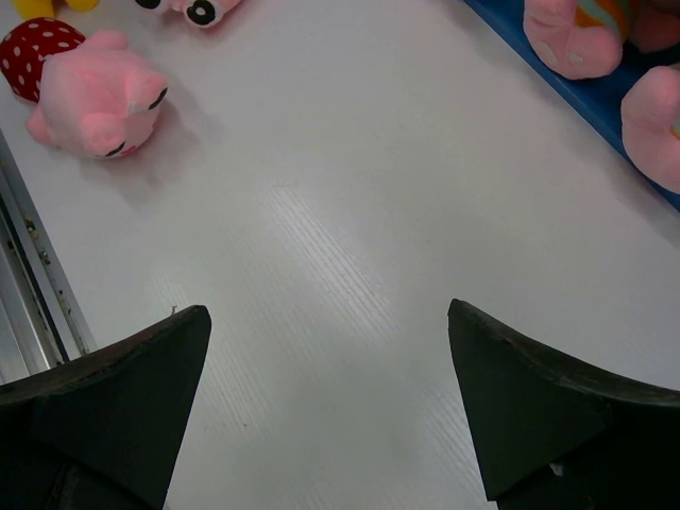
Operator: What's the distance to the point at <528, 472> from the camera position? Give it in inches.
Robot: Depth: 3 inches.
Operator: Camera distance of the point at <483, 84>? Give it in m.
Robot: The depth is 0.40 metres.
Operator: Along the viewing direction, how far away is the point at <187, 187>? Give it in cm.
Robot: Depth: 40 centimetres.
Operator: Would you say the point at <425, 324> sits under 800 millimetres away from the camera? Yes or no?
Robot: yes
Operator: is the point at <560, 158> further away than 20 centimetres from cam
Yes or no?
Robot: yes
